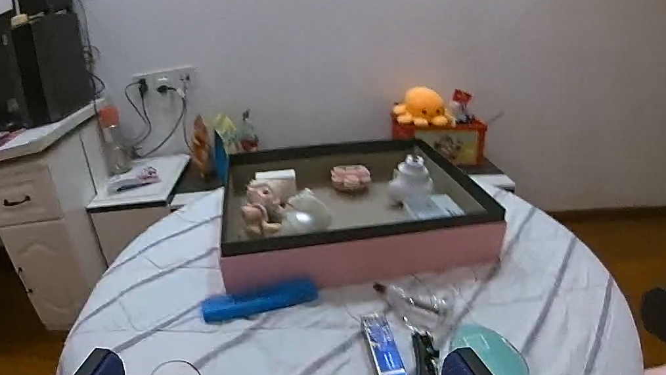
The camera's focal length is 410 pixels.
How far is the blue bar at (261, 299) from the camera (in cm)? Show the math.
Physical size ≈ 8.8 cm
Edges: (201, 313), (316, 287)
Size in the image = √((316 - 201)² + (313 - 287)²) = 118 px
Depth = focal length × physical size / size in the image = 410 × 8.8 / 118 = 30.6 cm
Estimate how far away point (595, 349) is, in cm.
22.7
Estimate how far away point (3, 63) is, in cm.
100.2
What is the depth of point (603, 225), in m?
1.430
